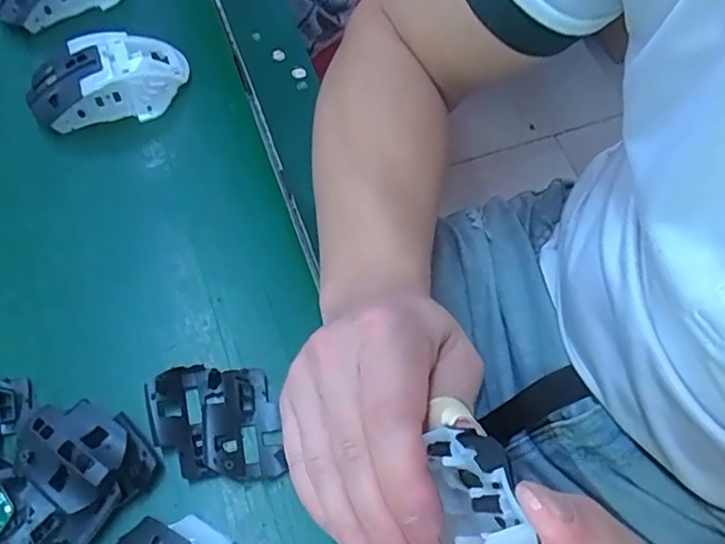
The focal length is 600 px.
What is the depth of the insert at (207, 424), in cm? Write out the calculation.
Edge pixels: (148, 421), (280, 421)
Physical size ~ 7.8 cm
Apparent size = 280 - 148 = 132 px
Depth = focal length * physical size / apparent size = 600 * 7.8 / 132 = 35.5 cm
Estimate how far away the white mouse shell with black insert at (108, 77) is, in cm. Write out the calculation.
Edge pixels: (27, 94), (189, 69)
Physical size ~ 12.1 cm
Apparent size = sqrt((189 - 27)**2 + (94 - 69)**2) = 164 px
Depth = focal length * physical size / apparent size = 600 * 12.1 / 164 = 44.3 cm
